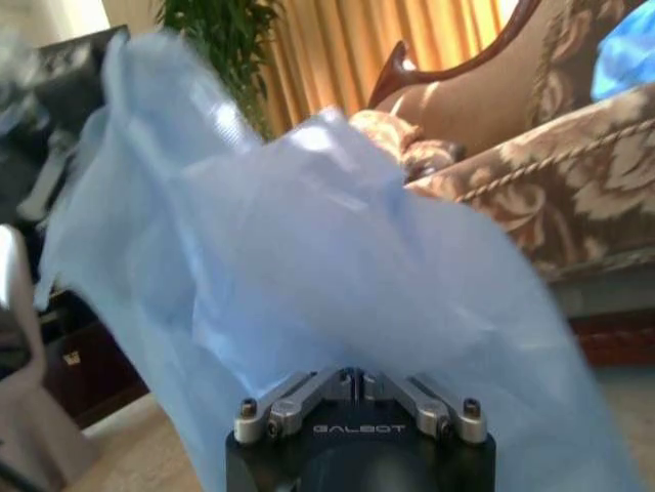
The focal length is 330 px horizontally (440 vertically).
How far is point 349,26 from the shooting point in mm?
2426

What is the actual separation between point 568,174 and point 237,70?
185.4cm

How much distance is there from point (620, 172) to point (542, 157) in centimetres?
12.1

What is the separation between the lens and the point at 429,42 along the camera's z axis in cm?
220.3

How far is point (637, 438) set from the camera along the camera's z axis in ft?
2.123

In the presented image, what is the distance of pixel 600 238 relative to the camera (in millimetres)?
598

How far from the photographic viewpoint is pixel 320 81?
267.0 cm

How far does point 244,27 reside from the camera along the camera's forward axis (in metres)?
1.904

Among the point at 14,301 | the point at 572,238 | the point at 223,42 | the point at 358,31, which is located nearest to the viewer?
the point at 572,238

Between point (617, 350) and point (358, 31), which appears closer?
point (617, 350)

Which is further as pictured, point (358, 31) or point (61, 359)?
point (358, 31)

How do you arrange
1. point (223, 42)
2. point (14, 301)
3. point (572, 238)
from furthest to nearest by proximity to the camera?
point (223, 42)
point (14, 301)
point (572, 238)

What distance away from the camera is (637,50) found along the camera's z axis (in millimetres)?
824

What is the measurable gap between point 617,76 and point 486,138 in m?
0.571

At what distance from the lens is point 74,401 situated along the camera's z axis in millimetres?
1913

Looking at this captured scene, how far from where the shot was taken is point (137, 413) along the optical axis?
174.6cm

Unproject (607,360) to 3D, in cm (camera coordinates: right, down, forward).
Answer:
(58.7, 17.1, 69.9)

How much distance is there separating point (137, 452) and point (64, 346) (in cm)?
92.0

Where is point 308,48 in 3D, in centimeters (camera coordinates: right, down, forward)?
(-17.4, -120.7, 262.1)

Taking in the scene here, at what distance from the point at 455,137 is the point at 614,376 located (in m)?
0.927

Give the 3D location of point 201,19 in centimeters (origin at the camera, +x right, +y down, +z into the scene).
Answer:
(-73.0, -98.2, 186.3)

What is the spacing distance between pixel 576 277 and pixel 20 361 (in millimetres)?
1910

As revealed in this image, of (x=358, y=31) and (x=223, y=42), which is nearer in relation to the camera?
(x=223, y=42)
